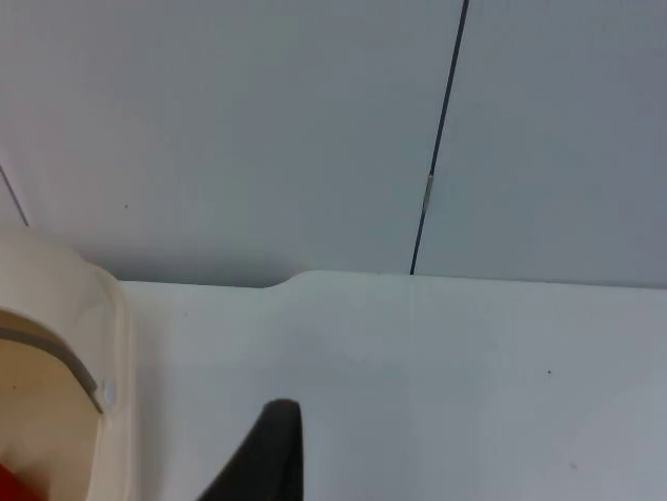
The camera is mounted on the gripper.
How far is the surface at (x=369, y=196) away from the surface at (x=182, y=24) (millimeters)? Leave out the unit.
226
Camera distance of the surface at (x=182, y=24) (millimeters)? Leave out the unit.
482
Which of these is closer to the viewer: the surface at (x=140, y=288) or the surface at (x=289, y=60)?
surface at (x=289, y=60)
